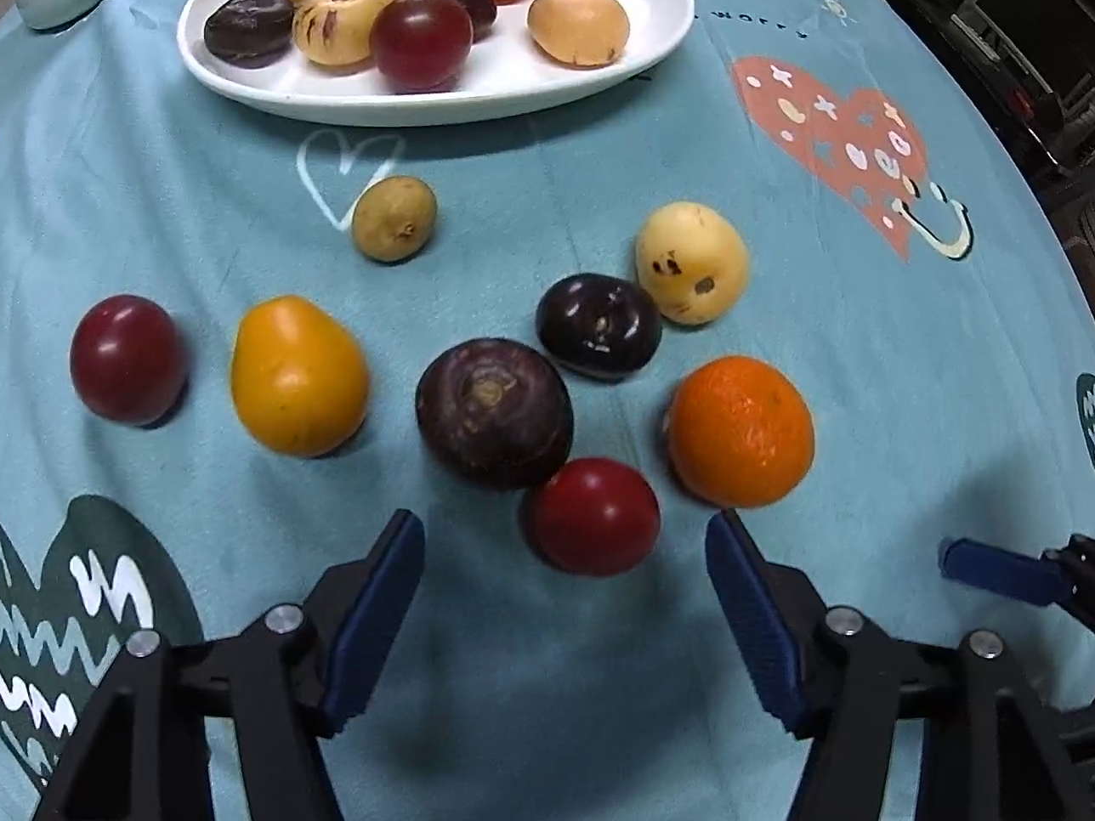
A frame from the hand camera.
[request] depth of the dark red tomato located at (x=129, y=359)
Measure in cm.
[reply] 10.4 cm
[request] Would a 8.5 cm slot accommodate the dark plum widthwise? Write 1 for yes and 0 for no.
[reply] 1
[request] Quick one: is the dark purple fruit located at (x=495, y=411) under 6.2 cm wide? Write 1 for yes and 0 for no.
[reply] 1
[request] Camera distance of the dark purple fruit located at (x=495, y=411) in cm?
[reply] 13.0 cm
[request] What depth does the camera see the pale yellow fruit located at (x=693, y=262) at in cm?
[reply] 14.7 cm
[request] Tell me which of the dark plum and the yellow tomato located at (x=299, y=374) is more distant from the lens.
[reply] the dark plum
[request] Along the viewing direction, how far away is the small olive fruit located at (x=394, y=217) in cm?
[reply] 14.3 cm
